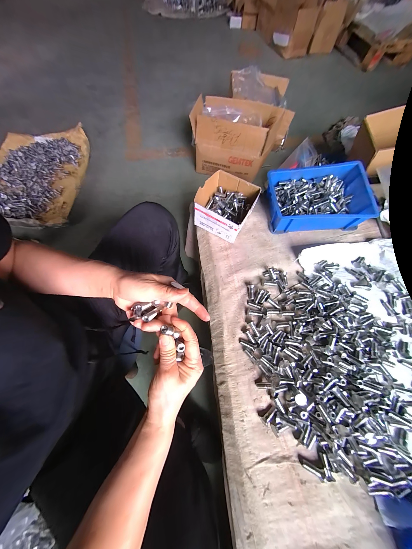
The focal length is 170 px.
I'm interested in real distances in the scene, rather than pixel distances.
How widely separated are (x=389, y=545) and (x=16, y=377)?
601 millimetres

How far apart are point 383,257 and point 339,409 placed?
0.416 metres

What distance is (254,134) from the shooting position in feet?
2.708

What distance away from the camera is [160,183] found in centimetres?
102.7

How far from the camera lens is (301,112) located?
1.301 metres

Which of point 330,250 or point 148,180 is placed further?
point 148,180

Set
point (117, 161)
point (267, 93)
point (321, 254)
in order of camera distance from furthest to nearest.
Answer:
1. point (117, 161)
2. point (267, 93)
3. point (321, 254)

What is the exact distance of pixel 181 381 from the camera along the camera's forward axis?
0.216m

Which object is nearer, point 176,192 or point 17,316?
point 17,316

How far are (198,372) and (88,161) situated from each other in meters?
1.362

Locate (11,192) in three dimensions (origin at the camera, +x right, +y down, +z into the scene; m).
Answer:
(-1.061, -0.446, 0.944)

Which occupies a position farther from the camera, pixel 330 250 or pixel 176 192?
pixel 176 192

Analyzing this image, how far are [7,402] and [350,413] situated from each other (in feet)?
1.659

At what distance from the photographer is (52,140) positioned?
1113 mm

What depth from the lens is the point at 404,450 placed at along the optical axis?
1.036ft

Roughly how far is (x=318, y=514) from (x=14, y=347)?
0.511 metres

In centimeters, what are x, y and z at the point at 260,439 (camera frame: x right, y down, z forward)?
(10.2, 30.9, 32.5)

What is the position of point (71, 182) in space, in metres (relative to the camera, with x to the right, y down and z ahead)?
(-0.763, -0.525, 0.986)

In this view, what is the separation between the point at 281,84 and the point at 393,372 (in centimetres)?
148.3

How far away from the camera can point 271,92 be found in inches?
35.43

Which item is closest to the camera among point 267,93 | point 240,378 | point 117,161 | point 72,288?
point 72,288

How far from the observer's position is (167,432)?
0.209m

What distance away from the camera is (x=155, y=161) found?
1108mm
